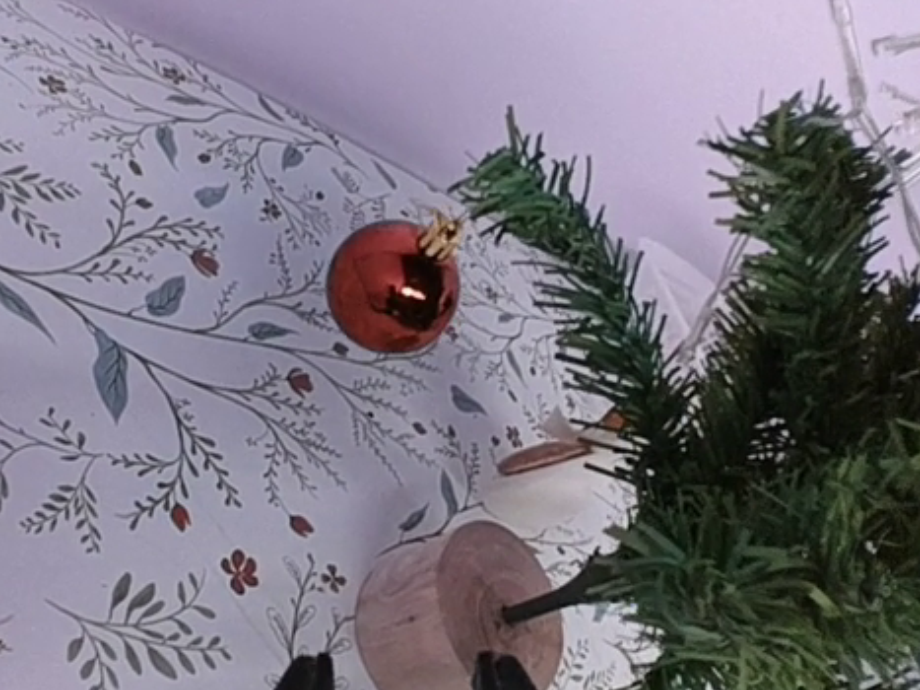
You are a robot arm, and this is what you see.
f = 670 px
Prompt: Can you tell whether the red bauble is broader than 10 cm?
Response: no

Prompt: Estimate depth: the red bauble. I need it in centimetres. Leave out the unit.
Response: 21.3

